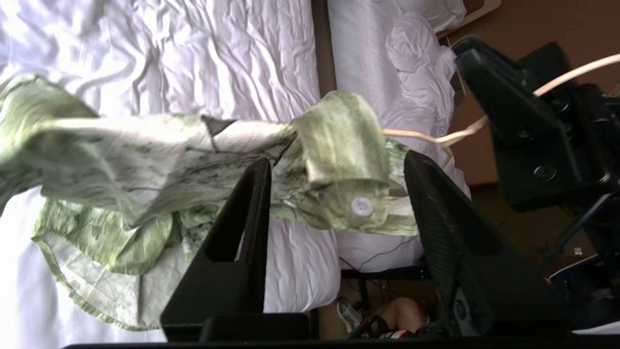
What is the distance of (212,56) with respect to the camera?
2.436 feet

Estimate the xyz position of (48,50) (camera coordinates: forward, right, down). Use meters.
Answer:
(0.491, -0.418, -0.203)

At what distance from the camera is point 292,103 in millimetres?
948

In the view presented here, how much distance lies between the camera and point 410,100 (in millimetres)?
1703

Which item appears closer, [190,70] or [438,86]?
[190,70]

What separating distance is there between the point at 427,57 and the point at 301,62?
111.1cm

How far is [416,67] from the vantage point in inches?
69.85

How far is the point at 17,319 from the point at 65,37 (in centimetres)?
43.1

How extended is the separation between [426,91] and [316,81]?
901 millimetres

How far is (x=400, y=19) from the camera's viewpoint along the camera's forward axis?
1840 mm

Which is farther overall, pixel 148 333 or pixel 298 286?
pixel 298 286

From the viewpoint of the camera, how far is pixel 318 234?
0.934 meters

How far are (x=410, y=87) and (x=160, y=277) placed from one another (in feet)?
5.293

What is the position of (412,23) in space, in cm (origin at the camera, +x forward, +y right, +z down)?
(184.2, 59.7, -91.9)

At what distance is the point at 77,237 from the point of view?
1.470 ft

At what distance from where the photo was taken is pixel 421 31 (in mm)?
1842

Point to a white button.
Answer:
[361, 206]

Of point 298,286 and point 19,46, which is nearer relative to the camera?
point 19,46
